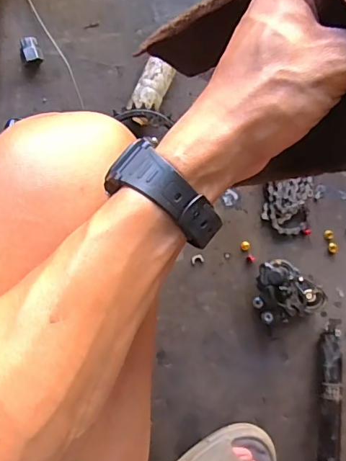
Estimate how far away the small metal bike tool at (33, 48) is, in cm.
58.2
